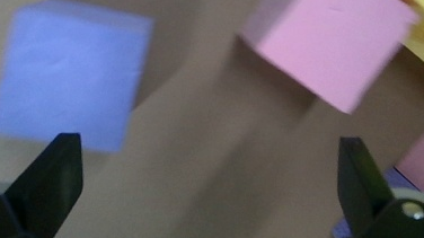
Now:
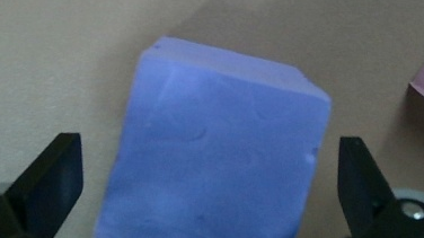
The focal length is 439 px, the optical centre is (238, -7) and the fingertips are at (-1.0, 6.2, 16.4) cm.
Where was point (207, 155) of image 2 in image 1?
[64, 73]
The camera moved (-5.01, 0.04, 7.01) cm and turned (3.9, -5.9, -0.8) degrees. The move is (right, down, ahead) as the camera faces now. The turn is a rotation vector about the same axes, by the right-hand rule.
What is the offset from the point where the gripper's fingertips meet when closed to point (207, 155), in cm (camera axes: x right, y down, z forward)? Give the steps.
Same point in image 1: (64, 73)
Lens distortion: small
Corrected for the turn = (64, 73) rotated by (-3.9, 5.9, 0.8) degrees = (111, 99)
Shift in x = 111 − 207 = -96 px
Pixels from centre = 111 − 238 = -127 px
Depth = (focal length × move right − pixels from centre × move ahead) ÷ shift = (439 × (-5.01) − (-127) × 7.01) ÷ (-96) = (-2199.39 − (-890.27)) ÷ (-96) = -1309.12 ÷ (-96) = 13.6 cm
Right of the camera = (x − centre x) × depth ÷ focal length = (207 − 238) × 13.6 ÷ 439 = -1.0 cm
Down from the camera = (y − centre y) × depth ÷ focal length = (155 − (-7)) × 13.6 ÷ 439 = 5.0 cm
From the fingertips = (right, down, depth) − fingertips = (-1.0, 5.0, 13.6) − (-1.0, 6.2, 16.4) = (0.0, -1.2, -2.8) cm
Would closing now pinch that exact spot? maybe
